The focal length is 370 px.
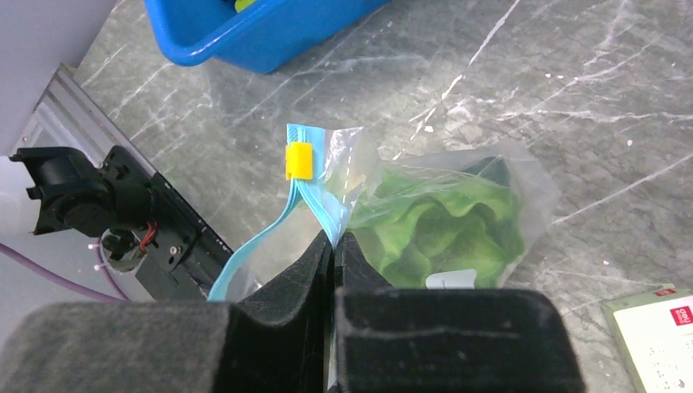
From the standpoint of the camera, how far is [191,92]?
49.5 cm

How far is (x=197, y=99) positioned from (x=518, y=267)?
0.435 m

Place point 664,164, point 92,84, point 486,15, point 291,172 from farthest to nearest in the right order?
1. point 92,84
2. point 486,15
3. point 664,164
4. point 291,172

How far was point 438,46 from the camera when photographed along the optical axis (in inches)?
15.15

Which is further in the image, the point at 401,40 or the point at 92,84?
the point at 92,84

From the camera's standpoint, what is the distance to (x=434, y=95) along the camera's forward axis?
382 mm

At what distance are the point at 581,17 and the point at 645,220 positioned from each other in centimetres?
19.5

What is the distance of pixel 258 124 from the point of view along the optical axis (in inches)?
17.90

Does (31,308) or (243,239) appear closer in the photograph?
(243,239)

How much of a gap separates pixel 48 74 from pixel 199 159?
0.336 meters

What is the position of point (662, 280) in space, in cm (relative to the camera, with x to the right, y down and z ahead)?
(26.7, 7.1, 30.5)

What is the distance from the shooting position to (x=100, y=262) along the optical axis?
1.713ft

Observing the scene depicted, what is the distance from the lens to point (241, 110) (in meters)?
0.465

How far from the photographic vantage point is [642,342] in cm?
27.9

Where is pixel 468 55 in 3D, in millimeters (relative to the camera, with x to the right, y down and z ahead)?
(125, -144, 373)

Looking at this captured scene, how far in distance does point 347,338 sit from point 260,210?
0.426 meters

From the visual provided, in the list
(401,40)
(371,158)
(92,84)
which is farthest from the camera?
(92,84)

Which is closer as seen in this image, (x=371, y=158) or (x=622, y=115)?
(x=371, y=158)

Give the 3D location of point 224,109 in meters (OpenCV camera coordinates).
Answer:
(-0.157, -0.112, 0.474)

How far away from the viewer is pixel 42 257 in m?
0.569

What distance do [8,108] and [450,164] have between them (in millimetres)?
676

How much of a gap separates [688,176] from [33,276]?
0.830 meters

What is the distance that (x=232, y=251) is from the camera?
17.99 inches
